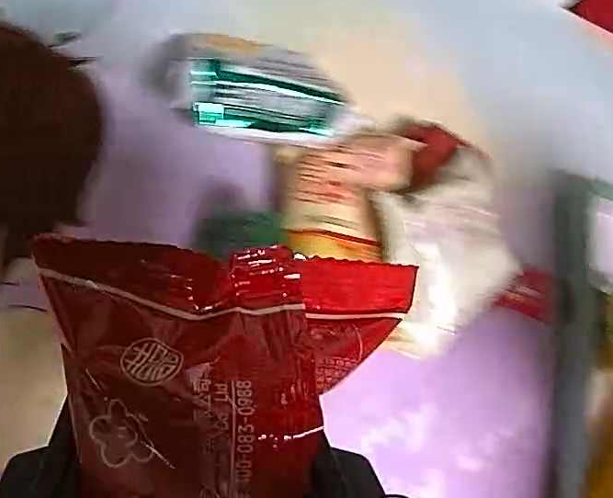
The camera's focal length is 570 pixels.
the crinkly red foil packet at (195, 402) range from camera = 9 cm
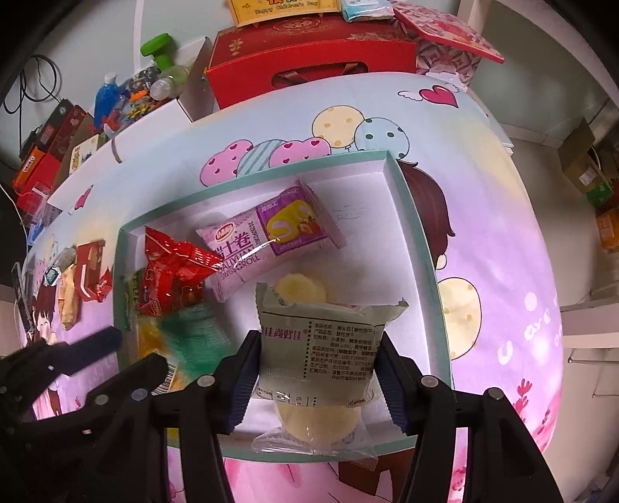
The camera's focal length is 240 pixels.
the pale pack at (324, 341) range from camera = 10 cm
